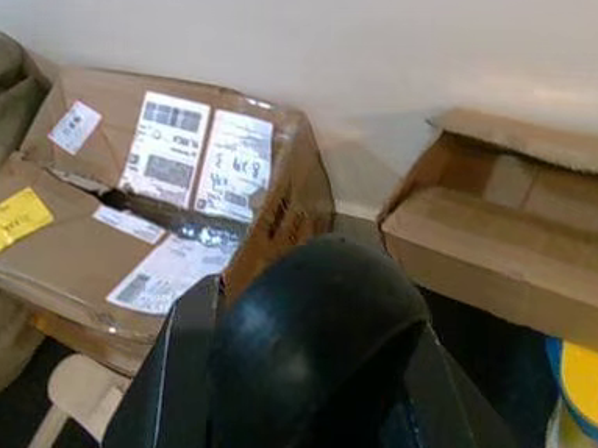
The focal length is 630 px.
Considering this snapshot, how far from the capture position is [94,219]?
2.453 feet

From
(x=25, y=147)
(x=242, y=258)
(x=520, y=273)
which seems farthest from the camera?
(x=25, y=147)

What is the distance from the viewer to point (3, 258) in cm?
71.4

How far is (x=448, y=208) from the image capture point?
0.555 meters

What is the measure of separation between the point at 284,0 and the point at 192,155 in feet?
0.808

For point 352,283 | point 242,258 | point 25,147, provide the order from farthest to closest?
point 25,147 → point 242,258 → point 352,283

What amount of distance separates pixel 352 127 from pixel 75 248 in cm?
35.0

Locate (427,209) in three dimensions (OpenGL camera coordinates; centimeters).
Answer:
(10.8, 1.2, -55.6)

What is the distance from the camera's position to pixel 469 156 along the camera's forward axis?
58.7 centimetres

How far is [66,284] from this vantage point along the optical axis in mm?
687

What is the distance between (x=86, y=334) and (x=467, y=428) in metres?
0.794

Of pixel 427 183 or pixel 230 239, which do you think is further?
pixel 230 239

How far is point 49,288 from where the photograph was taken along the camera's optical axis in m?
0.686

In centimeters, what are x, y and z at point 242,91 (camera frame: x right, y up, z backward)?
(-6.8, 15.8, -74.7)

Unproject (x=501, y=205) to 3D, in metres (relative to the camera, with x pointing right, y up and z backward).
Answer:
(0.170, 0.016, -0.554)

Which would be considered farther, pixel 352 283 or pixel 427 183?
pixel 427 183

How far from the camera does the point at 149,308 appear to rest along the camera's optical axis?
64.9cm

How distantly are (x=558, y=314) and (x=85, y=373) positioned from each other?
0.701 meters

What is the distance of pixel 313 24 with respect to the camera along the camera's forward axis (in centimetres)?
59.8

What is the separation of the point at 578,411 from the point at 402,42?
1.117ft

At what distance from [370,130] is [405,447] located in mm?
657

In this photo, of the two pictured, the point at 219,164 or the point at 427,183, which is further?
the point at 219,164

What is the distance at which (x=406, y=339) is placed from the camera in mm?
70
